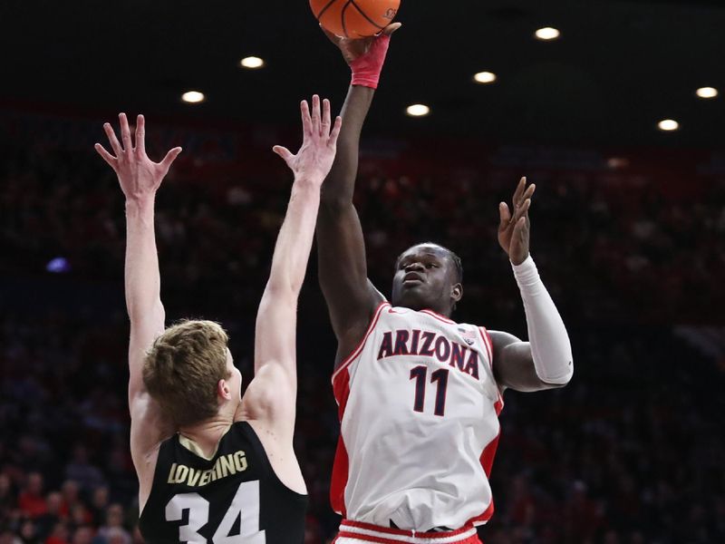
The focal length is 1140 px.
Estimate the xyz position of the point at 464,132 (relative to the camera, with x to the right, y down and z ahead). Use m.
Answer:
(1.51, -2.06, 16.84)

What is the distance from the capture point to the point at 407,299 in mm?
4832

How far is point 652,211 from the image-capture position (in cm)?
1734

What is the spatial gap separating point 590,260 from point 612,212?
0.94 meters

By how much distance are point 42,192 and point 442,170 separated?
229 inches

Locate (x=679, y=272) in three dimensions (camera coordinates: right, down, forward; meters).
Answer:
(4.71, 0.01, 16.91)

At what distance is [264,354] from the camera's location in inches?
126

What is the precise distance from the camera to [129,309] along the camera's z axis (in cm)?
357

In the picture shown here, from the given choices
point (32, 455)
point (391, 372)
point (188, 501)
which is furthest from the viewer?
point (32, 455)

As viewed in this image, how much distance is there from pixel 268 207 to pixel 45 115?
3.34 m

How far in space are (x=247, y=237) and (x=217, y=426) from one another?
1304 centimetres

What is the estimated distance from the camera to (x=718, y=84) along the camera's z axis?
14188mm

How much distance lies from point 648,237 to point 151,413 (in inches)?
585

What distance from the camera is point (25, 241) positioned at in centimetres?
1472

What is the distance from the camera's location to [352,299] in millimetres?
4707

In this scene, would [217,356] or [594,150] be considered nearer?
[217,356]

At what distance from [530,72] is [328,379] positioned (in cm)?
503

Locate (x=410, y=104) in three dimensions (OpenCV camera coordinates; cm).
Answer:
(66, -228, 1546)

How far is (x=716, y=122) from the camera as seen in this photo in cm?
1596

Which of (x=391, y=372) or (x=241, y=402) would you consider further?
(x=391, y=372)

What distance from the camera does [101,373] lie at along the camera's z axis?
47.1ft

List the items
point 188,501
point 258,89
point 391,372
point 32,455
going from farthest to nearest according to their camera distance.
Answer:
point 258,89 > point 32,455 > point 391,372 > point 188,501
